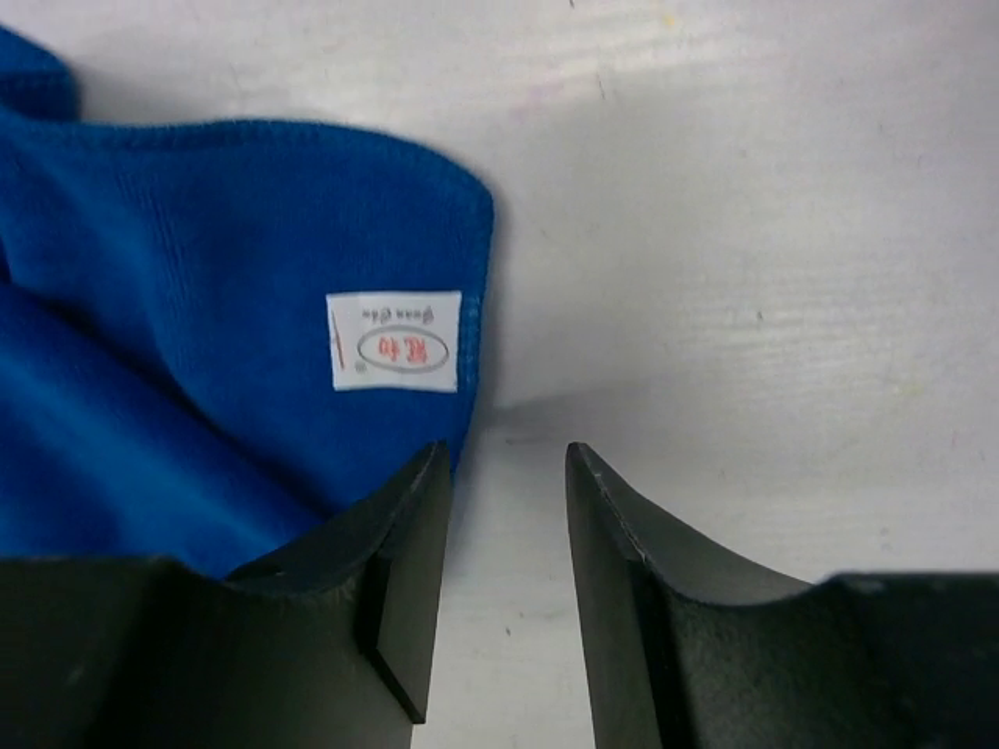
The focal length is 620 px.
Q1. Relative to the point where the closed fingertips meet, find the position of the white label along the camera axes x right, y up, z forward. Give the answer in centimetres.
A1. -2.9, 2.9, 0.9

